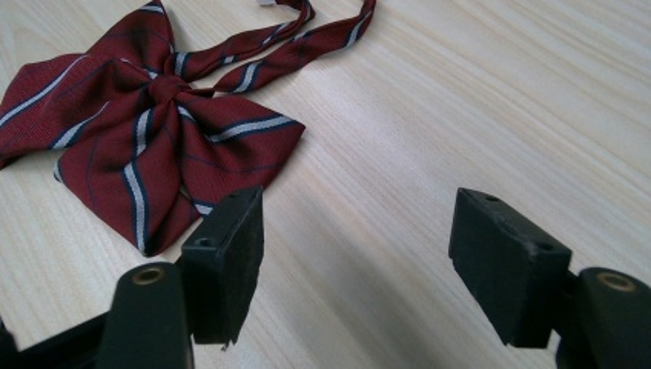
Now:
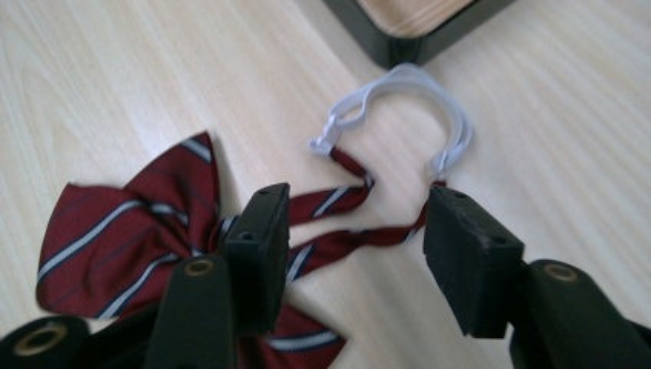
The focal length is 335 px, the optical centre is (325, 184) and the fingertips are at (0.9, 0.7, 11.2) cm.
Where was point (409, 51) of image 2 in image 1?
out of view
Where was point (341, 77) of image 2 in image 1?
out of view
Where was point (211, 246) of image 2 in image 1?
[167, 69]
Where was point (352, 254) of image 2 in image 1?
[302, 71]
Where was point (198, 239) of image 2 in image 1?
[154, 62]
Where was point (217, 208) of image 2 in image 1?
[171, 46]
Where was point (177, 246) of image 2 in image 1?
[134, 74]
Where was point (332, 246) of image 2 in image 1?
[283, 58]
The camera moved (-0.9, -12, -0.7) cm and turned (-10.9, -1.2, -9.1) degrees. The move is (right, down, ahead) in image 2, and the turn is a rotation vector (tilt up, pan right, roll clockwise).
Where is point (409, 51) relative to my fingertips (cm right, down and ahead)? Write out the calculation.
Match in image 1: out of view, so can't triangulate
Depth by eye ≈ 15.3 cm
Right of the camera = (x − centre x) × depth / focal length = (409 − 325) × 15.3 / 335 = 3.8 cm
Down from the camera = (y − centre y) × depth / focal length = (51 − 184) × 15.3 / 335 = -6.1 cm
Offset = (right, down, depth) − fingertips = (3.8, -6.1, 15.3) − (0.9, 0.7, 11.2) = (2.9, -6.8, 4.1) cm
Between the fingers? no
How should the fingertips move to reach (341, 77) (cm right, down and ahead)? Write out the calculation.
Match in image 1: out of view, so can't triangulate
Depth by eye ≈ 17.5 cm
Right of the camera = (x − centre x) × depth / focal length = (341 − 325) × 17.5 / 335 = 0.8 cm
Down from the camera = (y − centre y) × depth / focal length = (77 − 184) × 17.5 / 335 = -5.6 cm
Offset = (right, down, depth) − fingertips = (0.8, -5.6, 17.5) − (0.9, 0.7, 11.2) = (-0.1, -6.3, 6.3) cm
Between the fingers? no
